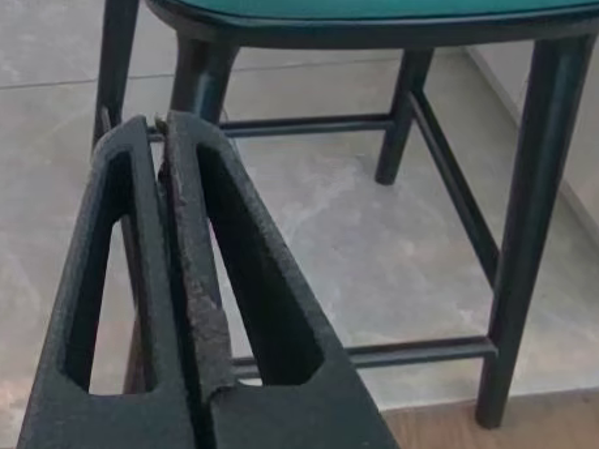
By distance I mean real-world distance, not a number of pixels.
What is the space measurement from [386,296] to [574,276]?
0.795 ft

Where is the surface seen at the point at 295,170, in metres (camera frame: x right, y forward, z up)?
(-0.010, 1.228, 0.078)

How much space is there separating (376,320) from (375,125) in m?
0.244

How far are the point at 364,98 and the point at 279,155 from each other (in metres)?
0.201

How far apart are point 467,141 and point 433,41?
776mm

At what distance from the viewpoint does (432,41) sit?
22.10 inches

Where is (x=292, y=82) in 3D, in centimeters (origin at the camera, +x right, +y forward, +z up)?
(-1.4, 136.7, 22.7)

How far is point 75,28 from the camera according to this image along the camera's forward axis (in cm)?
137.8

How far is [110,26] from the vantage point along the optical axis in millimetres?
878

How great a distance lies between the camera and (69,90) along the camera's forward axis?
1.270 meters

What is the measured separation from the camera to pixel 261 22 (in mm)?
517

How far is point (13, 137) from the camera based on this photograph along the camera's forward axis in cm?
118.6

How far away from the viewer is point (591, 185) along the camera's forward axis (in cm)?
109.9

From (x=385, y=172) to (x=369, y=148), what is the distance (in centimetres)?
7.9

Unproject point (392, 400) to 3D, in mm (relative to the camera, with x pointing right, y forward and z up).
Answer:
(96, 1012, -195)

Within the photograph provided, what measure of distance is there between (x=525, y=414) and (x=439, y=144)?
31.3 centimetres

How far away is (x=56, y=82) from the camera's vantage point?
1.280 metres

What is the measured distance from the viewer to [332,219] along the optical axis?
117.3cm
